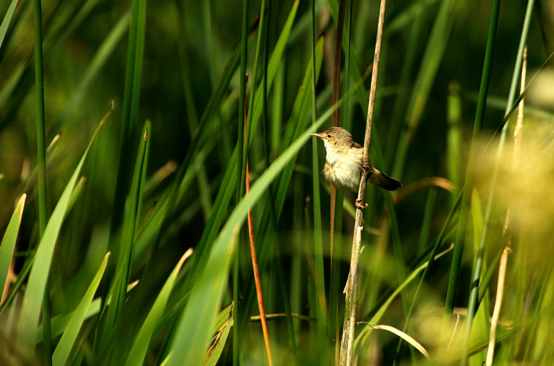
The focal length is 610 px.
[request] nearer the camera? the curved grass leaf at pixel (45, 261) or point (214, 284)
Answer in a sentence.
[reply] Point (214, 284) is closer.
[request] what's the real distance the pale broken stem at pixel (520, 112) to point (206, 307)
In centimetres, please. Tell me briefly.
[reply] Somewhere around 50 centimetres.
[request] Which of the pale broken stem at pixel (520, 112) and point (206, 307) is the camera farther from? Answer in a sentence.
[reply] The more distant is the pale broken stem at pixel (520, 112).
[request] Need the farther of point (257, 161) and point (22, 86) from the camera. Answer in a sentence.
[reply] The farther one is point (257, 161).
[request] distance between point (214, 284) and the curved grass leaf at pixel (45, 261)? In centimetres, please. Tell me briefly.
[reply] Estimated: 27 centimetres.
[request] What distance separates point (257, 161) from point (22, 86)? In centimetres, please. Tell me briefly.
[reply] About 44 centimetres.
